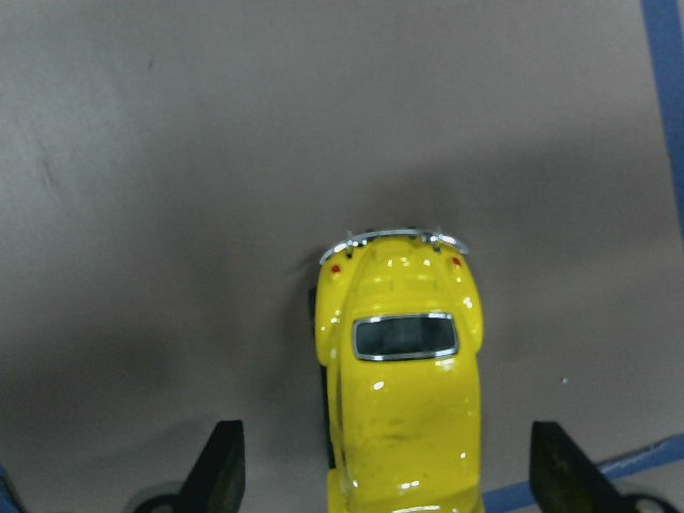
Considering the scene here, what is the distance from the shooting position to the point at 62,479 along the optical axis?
172mm

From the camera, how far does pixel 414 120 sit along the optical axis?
0.15m

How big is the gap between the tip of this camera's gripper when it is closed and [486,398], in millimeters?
38

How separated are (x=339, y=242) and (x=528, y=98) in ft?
0.23

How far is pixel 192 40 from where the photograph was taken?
14.0 cm

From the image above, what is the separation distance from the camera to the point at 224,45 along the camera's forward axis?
140 millimetres

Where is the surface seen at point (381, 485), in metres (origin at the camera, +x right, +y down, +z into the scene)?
(0.009, 0.063, 0.136)

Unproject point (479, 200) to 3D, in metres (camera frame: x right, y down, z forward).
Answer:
(0.041, -0.017, 0.152)

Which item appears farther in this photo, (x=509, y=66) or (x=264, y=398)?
(x=264, y=398)

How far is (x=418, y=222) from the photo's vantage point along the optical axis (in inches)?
6.03

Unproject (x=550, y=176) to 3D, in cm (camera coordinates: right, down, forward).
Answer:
(6.2, -2.4, 15.0)

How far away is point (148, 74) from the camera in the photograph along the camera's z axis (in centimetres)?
14.1

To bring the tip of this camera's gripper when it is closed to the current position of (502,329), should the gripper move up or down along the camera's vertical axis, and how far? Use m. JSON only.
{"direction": "up", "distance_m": 0.034}

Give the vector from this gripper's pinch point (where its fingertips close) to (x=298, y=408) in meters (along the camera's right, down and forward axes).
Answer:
(-0.028, -0.007, 0.007)

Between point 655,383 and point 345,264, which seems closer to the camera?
point 345,264

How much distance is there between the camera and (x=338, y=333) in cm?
13.3

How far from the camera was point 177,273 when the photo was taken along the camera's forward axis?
155 millimetres

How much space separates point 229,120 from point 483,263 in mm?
89

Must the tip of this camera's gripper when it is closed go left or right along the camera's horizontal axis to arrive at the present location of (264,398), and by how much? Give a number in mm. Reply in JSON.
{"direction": "left", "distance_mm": 39}

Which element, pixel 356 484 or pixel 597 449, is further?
pixel 597 449

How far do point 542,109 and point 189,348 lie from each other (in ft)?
0.43

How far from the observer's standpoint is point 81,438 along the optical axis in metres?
0.17

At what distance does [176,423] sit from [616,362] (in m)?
0.15

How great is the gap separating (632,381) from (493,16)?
127mm

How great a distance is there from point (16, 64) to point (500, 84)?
139mm
